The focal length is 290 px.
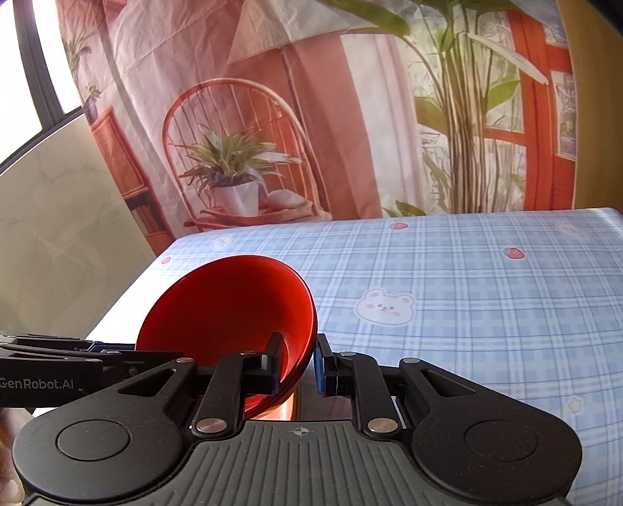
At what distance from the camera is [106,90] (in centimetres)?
59.0

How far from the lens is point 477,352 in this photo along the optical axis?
22.9 centimetres

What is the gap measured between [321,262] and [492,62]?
426 millimetres

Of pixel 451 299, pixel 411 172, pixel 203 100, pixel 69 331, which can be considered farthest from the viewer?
pixel 69 331

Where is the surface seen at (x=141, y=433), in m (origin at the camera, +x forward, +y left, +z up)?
(0.049, 0.034, -0.035)

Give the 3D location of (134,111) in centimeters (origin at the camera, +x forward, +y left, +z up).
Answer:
(61.6, 45.4, 44.1)

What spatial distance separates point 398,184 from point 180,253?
1.514 ft

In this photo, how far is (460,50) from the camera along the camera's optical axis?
0.977 feet

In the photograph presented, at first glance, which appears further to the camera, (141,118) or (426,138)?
(141,118)

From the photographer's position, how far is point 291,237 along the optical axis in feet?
1.64

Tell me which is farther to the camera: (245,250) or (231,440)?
(245,250)

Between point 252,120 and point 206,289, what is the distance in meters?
0.46

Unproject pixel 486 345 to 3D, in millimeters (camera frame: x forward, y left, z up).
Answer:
(231, -177, -69)

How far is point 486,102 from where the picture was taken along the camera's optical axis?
33.5cm

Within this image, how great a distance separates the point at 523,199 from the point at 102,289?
1.42 m

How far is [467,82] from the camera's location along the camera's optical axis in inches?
12.87

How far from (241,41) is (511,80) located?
47.6 centimetres

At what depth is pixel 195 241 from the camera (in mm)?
610

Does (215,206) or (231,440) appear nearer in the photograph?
(231,440)

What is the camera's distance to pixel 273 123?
520 mm

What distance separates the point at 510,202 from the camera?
0.42 metres

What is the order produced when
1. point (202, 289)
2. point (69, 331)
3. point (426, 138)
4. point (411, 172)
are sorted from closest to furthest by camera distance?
point (202, 289) < point (426, 138) < point (411, 172) < point (69, 331)

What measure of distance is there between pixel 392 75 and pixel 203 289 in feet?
1.44
